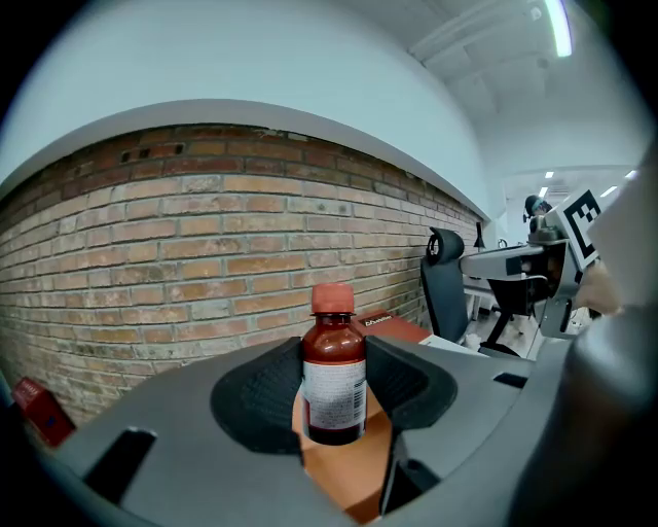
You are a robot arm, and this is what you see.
From the lens, the bottle at pixel x=333, y=374 is about 7.9 cm away.
From where the picture was taken, the spot at pixel x=334, y=337 is about 8.7 cm away.
Measured in 3D, the distance from the spot at pixel x=275, y=352 to the spot at pixel x=362, y=237 is 54.5 cm.
Comparing the spot at pixel x=275, y=352 with the spot at pixel x=459, y=168, the object at greater depth is the spot at pixel x=459, y=168.
Looking through the camera, the spot at pixel x=362, y=237 is about 57.7 cm away.
